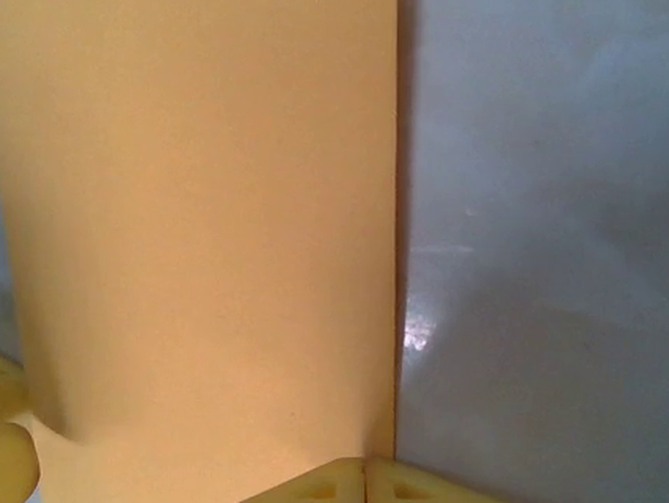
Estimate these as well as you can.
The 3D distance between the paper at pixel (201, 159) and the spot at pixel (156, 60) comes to 1.6 cm.
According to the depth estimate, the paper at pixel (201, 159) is 9.3 cm from the camera.
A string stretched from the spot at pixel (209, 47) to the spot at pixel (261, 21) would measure 1.0 cm.
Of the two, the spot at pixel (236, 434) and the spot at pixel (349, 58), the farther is the spot at pixel (236, 434).
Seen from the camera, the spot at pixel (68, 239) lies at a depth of 12.4 cm.
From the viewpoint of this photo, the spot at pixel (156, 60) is 9.3 cm away.
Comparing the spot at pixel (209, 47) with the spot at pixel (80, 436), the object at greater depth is the spot at pixel (80, 436).
